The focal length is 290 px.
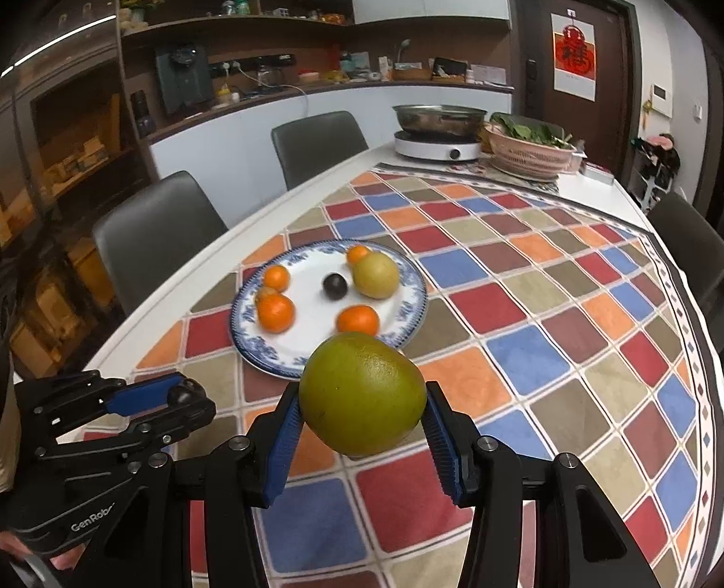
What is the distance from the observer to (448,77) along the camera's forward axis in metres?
1.455

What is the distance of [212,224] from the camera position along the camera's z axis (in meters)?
0.779

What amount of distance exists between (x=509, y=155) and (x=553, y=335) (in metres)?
0.511

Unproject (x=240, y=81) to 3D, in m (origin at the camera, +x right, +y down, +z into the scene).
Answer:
(-0.650, -1.164, 1.151)

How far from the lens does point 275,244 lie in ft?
1.429

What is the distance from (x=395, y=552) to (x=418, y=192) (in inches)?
21.94

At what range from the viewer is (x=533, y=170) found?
556 millimetres

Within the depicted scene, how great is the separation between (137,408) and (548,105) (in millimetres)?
2486

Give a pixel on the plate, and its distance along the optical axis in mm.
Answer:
(264, 358), 254 mm

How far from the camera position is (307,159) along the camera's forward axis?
841 millimetres

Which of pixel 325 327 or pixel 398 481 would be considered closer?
pixel 398 481

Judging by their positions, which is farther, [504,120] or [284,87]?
[284,87]

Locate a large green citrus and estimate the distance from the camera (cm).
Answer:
(362, 393), 8.8 cm

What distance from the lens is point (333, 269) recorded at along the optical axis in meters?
0.363

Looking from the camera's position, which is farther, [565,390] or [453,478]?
[565,390]

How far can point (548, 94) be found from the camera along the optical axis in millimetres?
1399

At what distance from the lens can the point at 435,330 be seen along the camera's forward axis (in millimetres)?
275

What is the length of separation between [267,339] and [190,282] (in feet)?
0.705

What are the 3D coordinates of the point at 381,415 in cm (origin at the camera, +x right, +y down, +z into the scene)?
(0.6, 3.9, 8.7)
